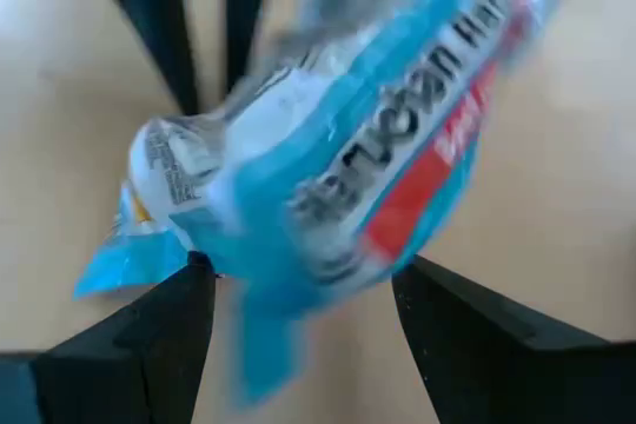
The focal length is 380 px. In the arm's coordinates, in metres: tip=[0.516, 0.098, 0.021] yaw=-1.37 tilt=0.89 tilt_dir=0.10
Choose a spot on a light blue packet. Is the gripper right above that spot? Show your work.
Light blue packet: pixel (358, 165)
Spot straight below the gripper: (299, 276)
Gap right in the image: about 0.004 m
Gap up in the image: about 0.009 m
Image right, in the arm's axes = (cos(yaw), sin(yaw)) = (cos(-1.37), sin(-1.37)) = (0.199, -0.980)
Image up, in the arm's axes = (-sin(yaw), cos(yaw)) = (0.980, 0.199)
Move = gap right * image right + gap up * image up = 0.004 * (0.199, -0.980) + 0.009 * (0.980, 0.199) = (0.010, -0.002) m
Target = tip + move = (0.516, 0.098) + (0.010, -0.002) = (0.526, 0.096) m
Distance to move = sqrt(0.010^2 + (-0.002)^2) = 0.010 m
Lined up (within 0.02 m)? 0.010 < 0.02, so yes
